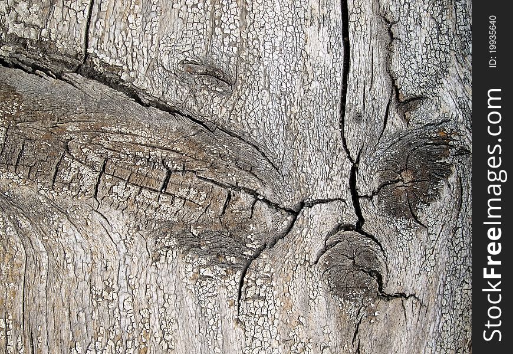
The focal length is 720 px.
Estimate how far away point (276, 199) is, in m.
0.30
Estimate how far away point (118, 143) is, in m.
0.30
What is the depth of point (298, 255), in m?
0.30
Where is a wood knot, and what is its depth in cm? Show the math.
Position in the image: (352, 266)
Edges: (339, 232), (365, 298)
Span in the image = sqrt((365 - 339)^2 + (298 - 232)^2) = 71 px
True span: about 3.0 cm
Distance from the camera = focal length * true span / span in the image = 720 * 3.0 / 71 = 30.4 cm
